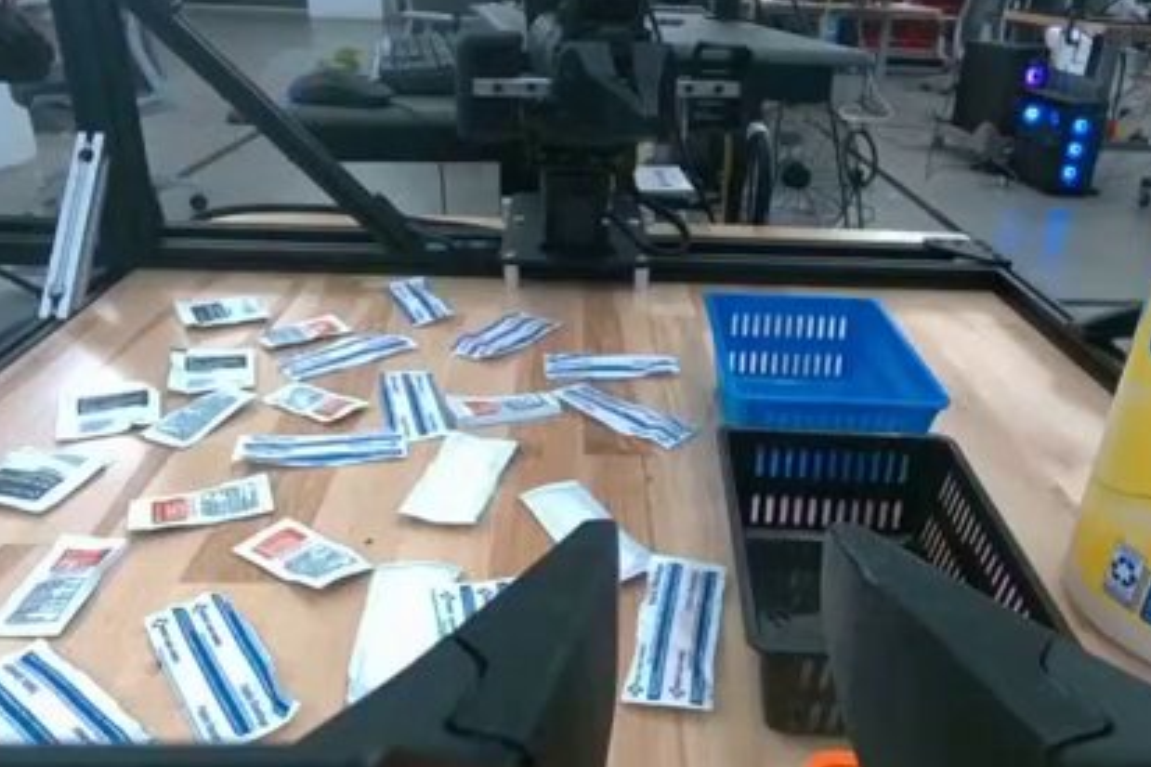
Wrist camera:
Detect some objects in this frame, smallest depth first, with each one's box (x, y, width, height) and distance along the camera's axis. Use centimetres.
- blue striped packet: [145, 591, 156, 154], 33.5 cm
- blue striped packet: [621, 555, 104, 156], 38.5 cm
- white red packet: [234, 519, 139, 69], 40.7 cm
- black plastic basket: [719, 427, 348, 309], 43.2 cm
- white red packet: [128, 474, 145, 59], 44.3 cm
- blue striped packet: [234, 432, 173, 37], 48.9 cm
- blue striped packet: [382, 371, 69, 70], 53.3 cm
- blue striped packet: [555, 385, 142, 64], 54.1 cm
- blue plastic basket: [705, 293, 245, 142], 58.7 cm
- blue striped packet: [543, 354, 137, 28], 59.7 cm
- blue striped packet: [279, 332, 139, 50], 60.0 cm
- blue striped packet: [454, 312, 106, 48], 64.5 cm
- blue striped packet: [387, 276, 67, 50], 68.8 cm
- black computer tower: [1012, 89, 94, 106], 399.5 cm
- black computer tower: [950, 39, 98, 95], 410.0 cm

